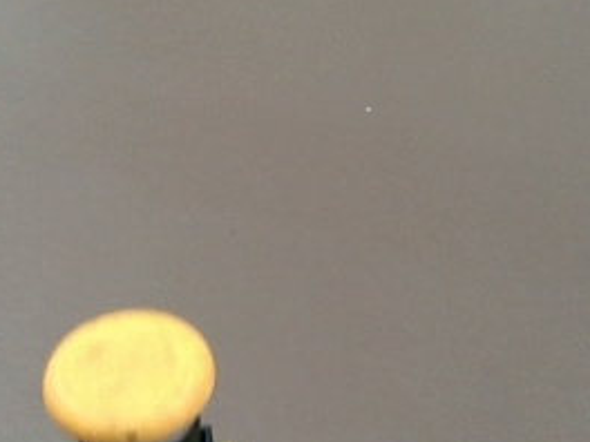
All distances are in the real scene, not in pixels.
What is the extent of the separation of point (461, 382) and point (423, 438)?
26 mm

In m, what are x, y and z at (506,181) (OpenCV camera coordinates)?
(0.082, -0.015, 0.360)

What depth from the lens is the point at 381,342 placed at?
0.292 metres

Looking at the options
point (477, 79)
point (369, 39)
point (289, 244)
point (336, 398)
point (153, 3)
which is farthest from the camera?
point (153, 3)

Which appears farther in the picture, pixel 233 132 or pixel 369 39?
pixel 369 39

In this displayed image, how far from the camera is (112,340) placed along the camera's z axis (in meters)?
0.191

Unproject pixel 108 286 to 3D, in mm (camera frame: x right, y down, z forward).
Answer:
(-70, 25, 318)

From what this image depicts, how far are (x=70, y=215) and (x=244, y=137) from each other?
0.291 feet

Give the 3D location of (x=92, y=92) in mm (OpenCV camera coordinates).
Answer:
(-104, -65, 437)

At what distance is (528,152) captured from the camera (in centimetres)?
37.5

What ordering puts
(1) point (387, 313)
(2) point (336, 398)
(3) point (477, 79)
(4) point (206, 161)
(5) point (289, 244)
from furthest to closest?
(3) point (477, 79)
(4) point (206, 161)
(5) point (289, 244)
(1) point (387, 313)
(2) point (336, 398)

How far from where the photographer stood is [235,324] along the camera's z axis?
30.1 cm

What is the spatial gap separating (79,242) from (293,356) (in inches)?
4.22

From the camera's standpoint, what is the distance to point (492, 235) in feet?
1.095

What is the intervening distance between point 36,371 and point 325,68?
22.7 centimetres

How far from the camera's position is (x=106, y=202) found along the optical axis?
14.23 inches

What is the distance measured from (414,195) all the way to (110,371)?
197mm

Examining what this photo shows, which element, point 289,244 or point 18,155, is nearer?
point 289,244

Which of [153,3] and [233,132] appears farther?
[153,3]

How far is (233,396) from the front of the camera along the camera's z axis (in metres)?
0.274

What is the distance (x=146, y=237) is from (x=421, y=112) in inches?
5.61

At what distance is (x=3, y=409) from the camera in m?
0.272

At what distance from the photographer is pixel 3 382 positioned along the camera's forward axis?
0.281 metres
